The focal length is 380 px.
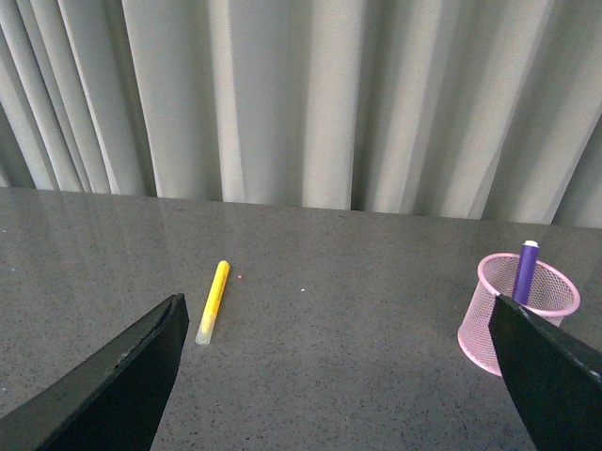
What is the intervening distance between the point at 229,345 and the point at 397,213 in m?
0.40

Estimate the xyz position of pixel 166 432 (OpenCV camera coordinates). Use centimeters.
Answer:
(-11.5, 17.4, 32.1)

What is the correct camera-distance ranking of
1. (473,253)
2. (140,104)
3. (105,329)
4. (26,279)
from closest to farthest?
(105,329) < (26,279) < (473,253) < (140,104)

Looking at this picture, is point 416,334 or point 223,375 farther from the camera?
point 416,334

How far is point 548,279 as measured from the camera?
0.38 m

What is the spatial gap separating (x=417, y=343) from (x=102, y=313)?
365mm

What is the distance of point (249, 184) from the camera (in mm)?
657

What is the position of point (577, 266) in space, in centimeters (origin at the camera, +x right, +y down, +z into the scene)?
(41.7, 5.3, 56.1)

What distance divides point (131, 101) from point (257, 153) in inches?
9.15

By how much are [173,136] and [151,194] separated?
16.1 centimetres

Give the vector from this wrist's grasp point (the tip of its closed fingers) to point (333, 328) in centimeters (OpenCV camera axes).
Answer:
(2.9, 9.1, 33.2)

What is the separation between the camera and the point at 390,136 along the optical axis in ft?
1.98

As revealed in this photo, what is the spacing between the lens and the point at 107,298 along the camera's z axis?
1.512ft

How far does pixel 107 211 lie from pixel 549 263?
0.72m

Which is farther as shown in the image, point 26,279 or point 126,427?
point 26,279

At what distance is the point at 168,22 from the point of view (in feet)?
1.77

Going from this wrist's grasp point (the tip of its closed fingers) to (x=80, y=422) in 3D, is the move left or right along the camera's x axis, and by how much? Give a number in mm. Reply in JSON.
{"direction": "left", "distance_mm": 44}

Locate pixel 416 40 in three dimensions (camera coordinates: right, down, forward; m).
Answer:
(0.162, -0.267, 0.522)

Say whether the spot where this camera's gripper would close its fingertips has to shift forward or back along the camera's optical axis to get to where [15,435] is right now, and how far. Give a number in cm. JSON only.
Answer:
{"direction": "back", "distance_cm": 4.6}

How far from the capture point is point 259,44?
0.54 metres

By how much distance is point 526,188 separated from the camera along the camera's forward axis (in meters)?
0.66

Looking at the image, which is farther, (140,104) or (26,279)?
(140,104)

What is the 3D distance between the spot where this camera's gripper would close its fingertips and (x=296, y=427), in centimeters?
27.5

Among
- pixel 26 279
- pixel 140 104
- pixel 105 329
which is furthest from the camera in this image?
pixel 140 104

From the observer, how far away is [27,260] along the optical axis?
0.52 m

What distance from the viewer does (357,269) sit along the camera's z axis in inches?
20.97

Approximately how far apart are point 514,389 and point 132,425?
0.285 feet
